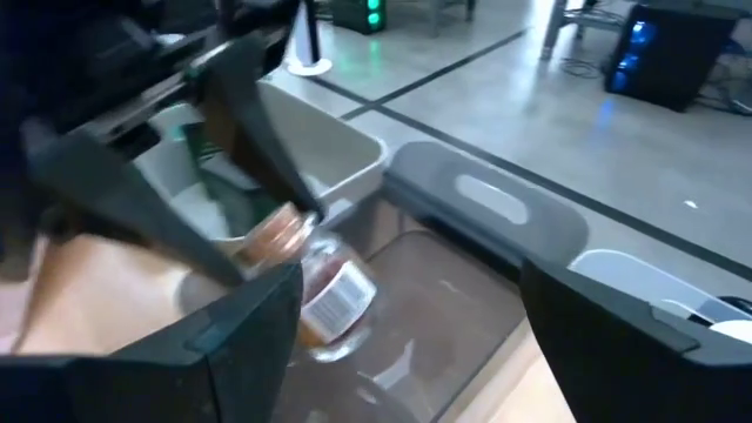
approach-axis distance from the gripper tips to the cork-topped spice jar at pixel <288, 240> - 0.035m.
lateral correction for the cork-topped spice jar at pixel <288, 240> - Left.
